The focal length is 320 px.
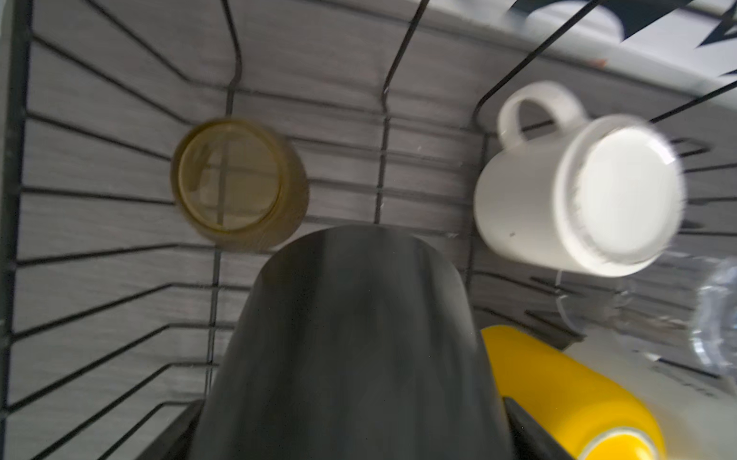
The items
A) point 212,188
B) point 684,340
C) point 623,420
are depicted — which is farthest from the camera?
point 684,340

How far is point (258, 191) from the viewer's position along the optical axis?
0.138 metres

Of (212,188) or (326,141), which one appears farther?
(326,141)

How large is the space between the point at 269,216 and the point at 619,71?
14.36 inches

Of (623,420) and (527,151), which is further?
(527,151)

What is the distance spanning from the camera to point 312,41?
243 mm

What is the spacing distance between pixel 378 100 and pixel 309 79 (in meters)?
0.055

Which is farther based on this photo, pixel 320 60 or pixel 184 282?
pixel 320 60

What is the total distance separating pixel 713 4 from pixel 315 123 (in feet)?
1.124

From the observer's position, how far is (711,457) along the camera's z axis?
0.177 meters

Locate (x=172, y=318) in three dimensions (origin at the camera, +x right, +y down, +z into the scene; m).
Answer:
(-0.139, 0.058, 0.213)

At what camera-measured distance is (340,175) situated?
0.808ft

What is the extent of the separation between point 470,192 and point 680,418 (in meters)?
0.181

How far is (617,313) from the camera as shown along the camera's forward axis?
0.229 meters

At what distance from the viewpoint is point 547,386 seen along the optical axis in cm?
18.0

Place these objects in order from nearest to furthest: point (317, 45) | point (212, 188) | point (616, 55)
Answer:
point (212, 188)
point (317, 45)
point (616, 55)

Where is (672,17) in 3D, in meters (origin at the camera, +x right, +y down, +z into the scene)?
(0.266, -0.174, 0.304)

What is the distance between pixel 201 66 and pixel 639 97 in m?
0.395

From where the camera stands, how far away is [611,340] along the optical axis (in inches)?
9.41

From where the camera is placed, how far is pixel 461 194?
0.271 metres

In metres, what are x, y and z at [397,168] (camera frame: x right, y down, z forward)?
(0.022, -0.045, 0.258)

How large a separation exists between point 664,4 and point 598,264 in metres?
0.258

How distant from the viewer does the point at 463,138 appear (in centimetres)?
27.3
